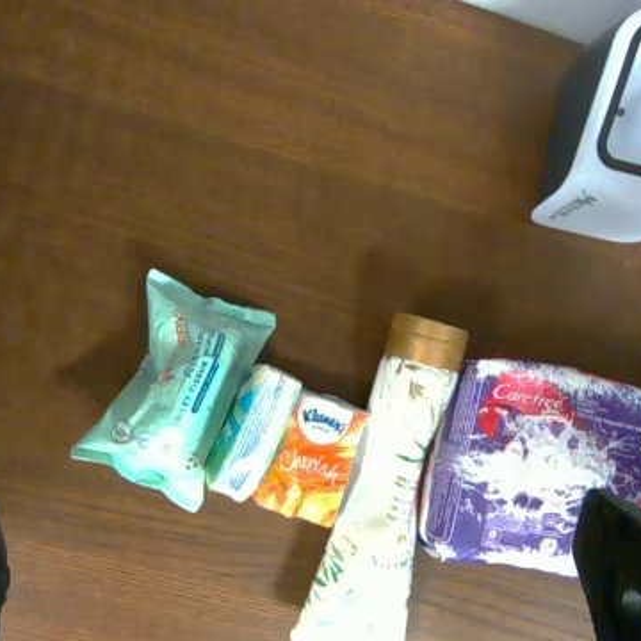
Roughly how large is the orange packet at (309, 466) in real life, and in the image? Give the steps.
Real span ≈ 7.4 cm
Edge pixels: (291, 515), (336, 399)
Span in pixels = √((336 − 291)² + (515 − 399)²) = 124 px
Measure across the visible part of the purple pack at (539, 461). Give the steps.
Real span ≈ 11.9 cm
Edge pixels: (522, 567), (555, 367)
Span in pixels = √((555 − 522)² + (567 − 367)²) = 203 px
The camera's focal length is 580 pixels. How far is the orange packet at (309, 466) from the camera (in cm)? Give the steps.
Distance from the camera = focal length × real span / span in pixels = 580 × 7.4 / 124 = 34.6 cm
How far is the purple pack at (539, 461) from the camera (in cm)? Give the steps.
Distance from the camera = focal length × real span / span in pixels = 580 × 11.9 / 203 = 34.0 cm
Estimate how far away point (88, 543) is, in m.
0.354
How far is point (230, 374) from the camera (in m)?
0.343
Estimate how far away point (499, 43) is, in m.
0.414
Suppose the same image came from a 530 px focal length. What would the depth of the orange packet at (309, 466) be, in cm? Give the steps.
Distance from the camera = focal length × real span / span in pixels = 530 × 7.4 / 124 = 31.6 cm
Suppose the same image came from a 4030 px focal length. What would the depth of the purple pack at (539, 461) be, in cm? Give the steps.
Distance from the camera = focal length × real span / span in pixels = 4030 × 11.9 / 203 = 236.2 cm
